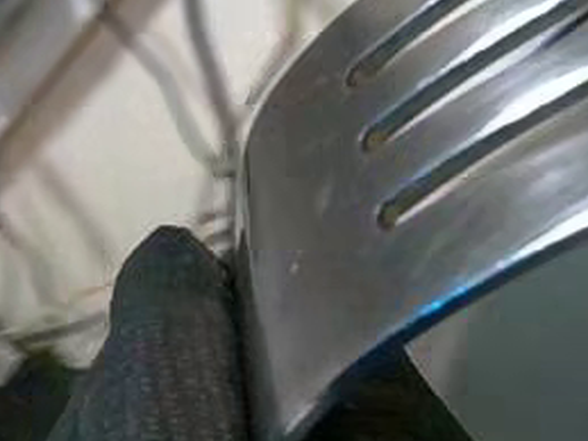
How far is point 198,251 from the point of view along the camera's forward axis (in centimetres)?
8.5

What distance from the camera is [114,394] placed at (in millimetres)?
65

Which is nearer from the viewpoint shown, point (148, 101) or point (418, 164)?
point (418, 164)

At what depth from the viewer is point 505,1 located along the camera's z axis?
3.30 inches

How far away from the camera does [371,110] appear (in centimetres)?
8.1

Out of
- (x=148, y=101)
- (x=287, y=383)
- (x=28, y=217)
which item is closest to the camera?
(x=287, y=383)

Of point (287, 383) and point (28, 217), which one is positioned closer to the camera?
point (287, 383)

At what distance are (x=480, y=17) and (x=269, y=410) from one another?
41 millimetres

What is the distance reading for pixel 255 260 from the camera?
3.04 inches

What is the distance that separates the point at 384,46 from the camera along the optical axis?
9.0 cm

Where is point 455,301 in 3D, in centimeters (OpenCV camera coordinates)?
(1.0, 0.5, 6.1)

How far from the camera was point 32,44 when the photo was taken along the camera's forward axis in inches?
22.80

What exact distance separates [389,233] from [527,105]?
0.047ft

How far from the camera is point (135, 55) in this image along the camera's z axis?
591 millimetres

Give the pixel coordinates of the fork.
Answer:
(541, 155)

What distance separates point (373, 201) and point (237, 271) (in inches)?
0.62

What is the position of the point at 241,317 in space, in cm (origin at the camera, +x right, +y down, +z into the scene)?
(-0.4, 0.8, 7.5)
